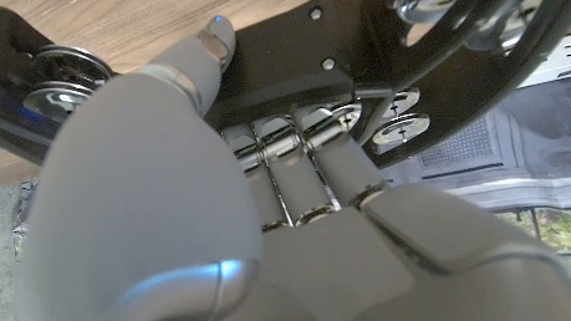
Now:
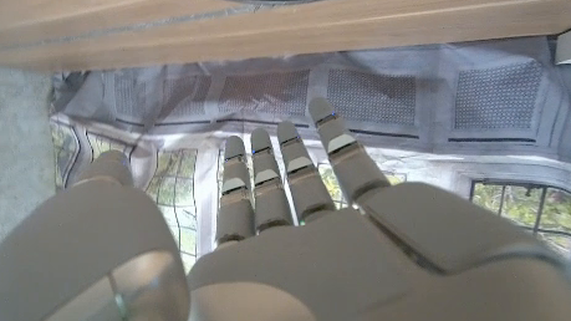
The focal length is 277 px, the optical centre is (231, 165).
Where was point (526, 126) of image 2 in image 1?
[489, 152]
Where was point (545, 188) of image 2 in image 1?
[532, 209]
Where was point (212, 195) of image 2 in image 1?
hidden
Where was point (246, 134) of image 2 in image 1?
hidden
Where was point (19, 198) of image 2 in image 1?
out of view
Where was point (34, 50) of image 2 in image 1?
out of view
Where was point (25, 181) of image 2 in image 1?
out of view
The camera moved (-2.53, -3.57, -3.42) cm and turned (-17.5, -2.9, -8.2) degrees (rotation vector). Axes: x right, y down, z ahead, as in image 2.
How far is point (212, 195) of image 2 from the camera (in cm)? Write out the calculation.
Same point in image 1: hidden, so can't triangulate
Estimated depth ≈ 68.2 cm
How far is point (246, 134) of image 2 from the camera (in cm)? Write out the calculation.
Same point in image 1: hidden, so can't triangulate
Estimated depth ≈ 63.8 cm
